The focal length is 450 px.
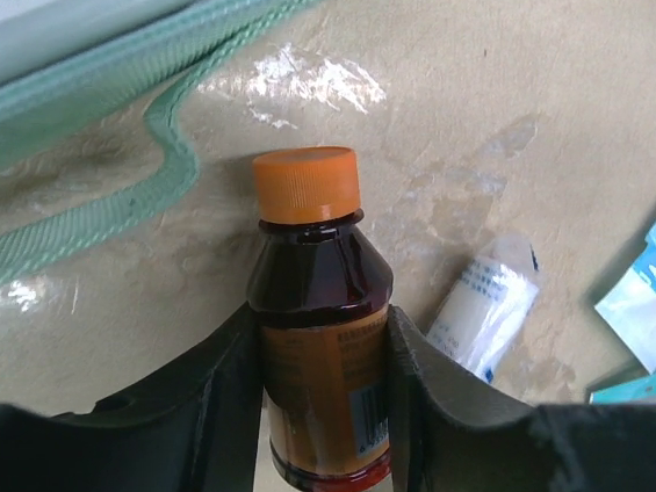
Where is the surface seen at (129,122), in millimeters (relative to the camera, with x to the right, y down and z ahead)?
(-57, -35, 131)

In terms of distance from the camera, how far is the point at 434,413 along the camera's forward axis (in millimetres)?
67

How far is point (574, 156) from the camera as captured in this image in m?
0.196

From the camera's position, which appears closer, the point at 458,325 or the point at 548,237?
the point at 458,325

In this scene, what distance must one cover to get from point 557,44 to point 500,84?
0.107ft

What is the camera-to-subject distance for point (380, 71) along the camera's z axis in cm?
15.4

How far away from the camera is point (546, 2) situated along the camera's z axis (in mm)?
171

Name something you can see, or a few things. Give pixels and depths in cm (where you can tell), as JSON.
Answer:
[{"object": "mint-green tin case", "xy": [144, 44]}, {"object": "orange cap", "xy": [308, 187], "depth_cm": 11.4}, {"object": "white wrapped roll", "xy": [482, 305], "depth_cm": 16.4}]

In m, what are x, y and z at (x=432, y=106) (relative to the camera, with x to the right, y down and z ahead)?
(0.039, -0.052, 0.164)

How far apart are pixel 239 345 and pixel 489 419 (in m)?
0.082

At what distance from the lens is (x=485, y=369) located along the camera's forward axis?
0.166 meters

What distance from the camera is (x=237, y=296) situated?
0.156 m

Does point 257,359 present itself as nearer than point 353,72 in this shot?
Yes

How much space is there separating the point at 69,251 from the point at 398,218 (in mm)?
109

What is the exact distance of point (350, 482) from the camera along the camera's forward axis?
131 mm

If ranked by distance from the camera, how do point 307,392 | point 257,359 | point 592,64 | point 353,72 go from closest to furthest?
1. point 257,359
2. point 307,392
3. point 353,72
4. point 592,64

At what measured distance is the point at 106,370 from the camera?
0.146 m

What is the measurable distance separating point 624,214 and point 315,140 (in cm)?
16.7
